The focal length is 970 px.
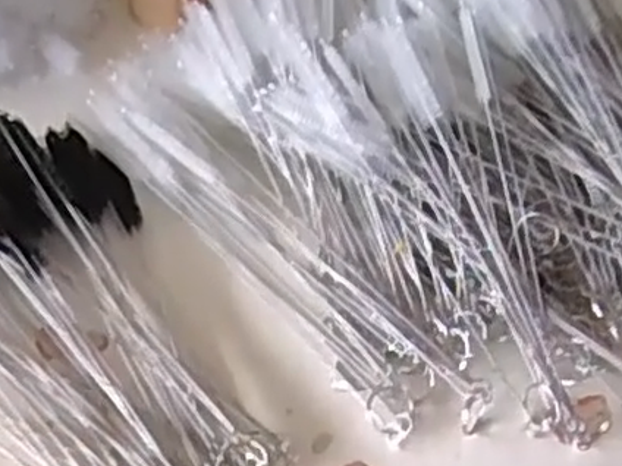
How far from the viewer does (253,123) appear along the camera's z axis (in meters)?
0.608

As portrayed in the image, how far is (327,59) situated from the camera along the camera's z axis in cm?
61.5

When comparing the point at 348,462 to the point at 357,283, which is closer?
the point at 348,462

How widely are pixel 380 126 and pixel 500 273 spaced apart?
0.116 metres

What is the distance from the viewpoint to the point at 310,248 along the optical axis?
55.8 centimetres

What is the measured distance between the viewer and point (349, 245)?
1.822 ft

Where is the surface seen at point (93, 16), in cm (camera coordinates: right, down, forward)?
(-15.1, -15.1, 72.3)

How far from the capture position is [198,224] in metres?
0.579

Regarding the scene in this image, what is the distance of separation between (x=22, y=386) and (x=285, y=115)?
0.221 metres

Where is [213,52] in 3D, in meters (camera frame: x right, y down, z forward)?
(-0.061, -0.114, 0.645)

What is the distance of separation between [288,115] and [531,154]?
0.491 feet

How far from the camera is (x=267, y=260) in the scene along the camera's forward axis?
0.559 meters

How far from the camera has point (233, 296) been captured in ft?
1.797

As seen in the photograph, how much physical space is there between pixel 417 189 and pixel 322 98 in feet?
0.249

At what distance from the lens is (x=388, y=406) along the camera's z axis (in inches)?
19.20

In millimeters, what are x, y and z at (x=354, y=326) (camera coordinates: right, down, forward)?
(24, 51, 523)

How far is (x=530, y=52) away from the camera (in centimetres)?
61.2

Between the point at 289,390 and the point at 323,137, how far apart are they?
15.9 centimetres
